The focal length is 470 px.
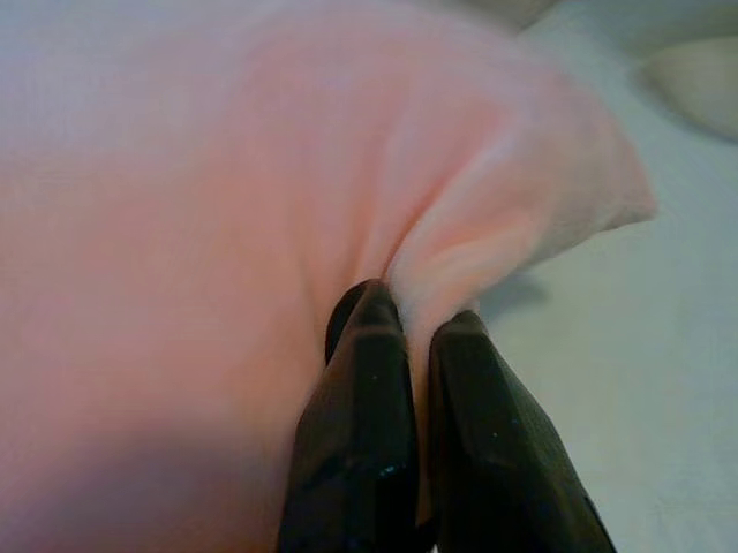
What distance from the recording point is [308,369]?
88 millimetres

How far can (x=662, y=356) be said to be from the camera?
1.475 ft

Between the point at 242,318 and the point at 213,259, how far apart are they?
1.6 cm

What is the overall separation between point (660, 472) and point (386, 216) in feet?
1.27

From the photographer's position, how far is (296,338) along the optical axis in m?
0.09

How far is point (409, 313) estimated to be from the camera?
80 mm

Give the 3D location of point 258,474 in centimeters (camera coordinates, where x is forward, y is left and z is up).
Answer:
(7.4, 1.7, -3.2)

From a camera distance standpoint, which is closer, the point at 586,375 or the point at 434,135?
the point at 434,135

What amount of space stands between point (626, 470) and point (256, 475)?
1.248 feet

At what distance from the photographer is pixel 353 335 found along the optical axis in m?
0.07

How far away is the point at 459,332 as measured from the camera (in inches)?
2.98

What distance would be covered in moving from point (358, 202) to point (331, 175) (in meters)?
0.01

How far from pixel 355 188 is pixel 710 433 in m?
0.46

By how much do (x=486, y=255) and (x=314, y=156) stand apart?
0.172ft

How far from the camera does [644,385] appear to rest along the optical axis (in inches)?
16.56

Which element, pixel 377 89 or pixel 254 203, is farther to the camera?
pixel 377 89

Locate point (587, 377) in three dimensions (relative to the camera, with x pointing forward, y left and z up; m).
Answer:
(0.404, -0.189, -0.091)

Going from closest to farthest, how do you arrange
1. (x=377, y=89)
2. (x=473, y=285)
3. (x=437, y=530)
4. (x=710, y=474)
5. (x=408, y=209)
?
(x=437, y=530)
(x=473, y=285)
(x=408, y=209)
(x=377, y=89)
(x=710, y=474)

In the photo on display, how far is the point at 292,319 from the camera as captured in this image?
3.75 inches

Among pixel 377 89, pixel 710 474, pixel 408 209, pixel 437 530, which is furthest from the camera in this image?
pixel 710 474

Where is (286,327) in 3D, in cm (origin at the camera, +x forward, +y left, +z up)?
(9.4, 1.7, -1.1)

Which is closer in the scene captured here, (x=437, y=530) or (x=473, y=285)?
(x=437, y=530)

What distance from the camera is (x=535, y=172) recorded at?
0.372ft
